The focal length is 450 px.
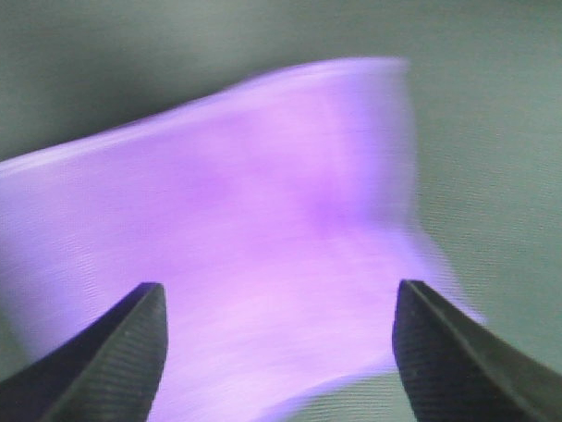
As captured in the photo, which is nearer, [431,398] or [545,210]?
[431,398]

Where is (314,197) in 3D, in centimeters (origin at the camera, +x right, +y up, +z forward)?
(1.7, 0.7, 23.3)

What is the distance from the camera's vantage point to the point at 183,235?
0.720 ft

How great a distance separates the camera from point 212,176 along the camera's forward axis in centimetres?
22.2

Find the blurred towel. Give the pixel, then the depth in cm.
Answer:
(226, 223), 22.4 cm

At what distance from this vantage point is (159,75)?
0.213m

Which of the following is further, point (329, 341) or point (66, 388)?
point (329, 341)

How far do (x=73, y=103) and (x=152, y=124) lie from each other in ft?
0.117

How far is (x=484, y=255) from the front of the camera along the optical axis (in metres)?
0.252

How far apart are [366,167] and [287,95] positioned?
0.055 metres

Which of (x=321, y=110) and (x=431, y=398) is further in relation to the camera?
(x=321, y=110)

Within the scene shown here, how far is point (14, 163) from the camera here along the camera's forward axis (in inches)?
8.03

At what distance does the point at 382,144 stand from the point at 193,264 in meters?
0.114

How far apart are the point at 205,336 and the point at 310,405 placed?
0.211 ft

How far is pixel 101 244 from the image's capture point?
0.212 meters

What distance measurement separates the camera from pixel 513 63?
0.829 feet

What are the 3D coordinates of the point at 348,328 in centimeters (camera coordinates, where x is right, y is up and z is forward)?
(3.4, -6.0, 23.8)

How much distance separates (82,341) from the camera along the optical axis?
0.286ft
